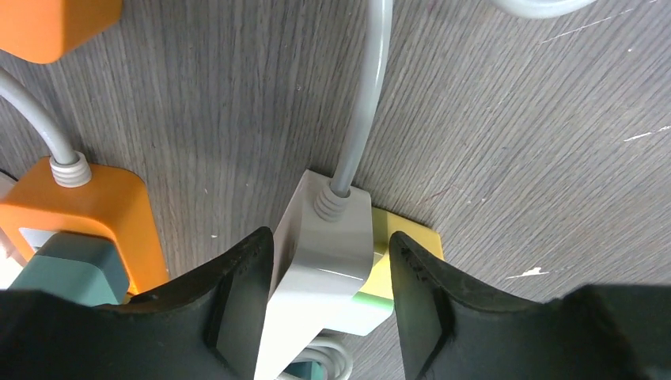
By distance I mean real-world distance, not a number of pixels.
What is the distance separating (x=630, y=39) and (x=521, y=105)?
0.116 ft

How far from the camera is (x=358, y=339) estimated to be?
0.923 ft

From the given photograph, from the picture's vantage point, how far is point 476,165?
149 millimetres

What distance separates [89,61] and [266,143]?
7.0cm

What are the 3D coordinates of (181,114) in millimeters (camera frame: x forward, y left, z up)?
(138, 62, 32)

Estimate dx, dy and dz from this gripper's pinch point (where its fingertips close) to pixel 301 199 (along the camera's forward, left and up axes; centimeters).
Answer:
(-1.0, 1.1, 1.5)

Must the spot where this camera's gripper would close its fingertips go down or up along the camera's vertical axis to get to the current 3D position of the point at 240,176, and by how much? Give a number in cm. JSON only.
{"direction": "up", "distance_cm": 2.5}

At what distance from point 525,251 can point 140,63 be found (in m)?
0.206

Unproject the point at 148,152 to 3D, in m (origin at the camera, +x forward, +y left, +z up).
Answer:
(0.152, 0.084, 0.018)

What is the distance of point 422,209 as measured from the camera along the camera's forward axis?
17.1 centimetres

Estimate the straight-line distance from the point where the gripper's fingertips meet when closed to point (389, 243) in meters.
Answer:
0.027

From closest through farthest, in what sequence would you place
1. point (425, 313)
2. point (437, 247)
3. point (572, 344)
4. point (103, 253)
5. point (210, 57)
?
1. point (572, 344)
2. point (425, 313)
3. point (210, 57)
4. point (103, 253)
5. point (437, 247)

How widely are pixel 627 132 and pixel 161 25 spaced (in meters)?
0.178

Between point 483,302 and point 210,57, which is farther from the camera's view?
point 210,57

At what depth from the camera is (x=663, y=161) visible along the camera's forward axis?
14.3 cm

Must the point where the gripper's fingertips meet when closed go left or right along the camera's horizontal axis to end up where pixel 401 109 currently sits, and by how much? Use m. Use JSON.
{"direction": "right", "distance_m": 0.028}

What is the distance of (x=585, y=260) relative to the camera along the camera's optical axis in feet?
0.639

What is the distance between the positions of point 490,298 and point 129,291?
182 millimetres

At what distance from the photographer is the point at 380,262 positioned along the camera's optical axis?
0.519 ft

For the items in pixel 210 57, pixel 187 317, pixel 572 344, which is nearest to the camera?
pixel 572 344

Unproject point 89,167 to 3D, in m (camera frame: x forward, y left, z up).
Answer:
(0.150, 0.109, 0.011)

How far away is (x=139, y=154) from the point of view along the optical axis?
0.503 feet

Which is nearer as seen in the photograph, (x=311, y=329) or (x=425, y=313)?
(x=425, y=313)

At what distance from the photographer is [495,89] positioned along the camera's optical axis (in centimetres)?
12.4

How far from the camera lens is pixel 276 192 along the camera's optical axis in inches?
6.57

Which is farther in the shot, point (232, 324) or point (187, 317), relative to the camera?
point (232, 324)
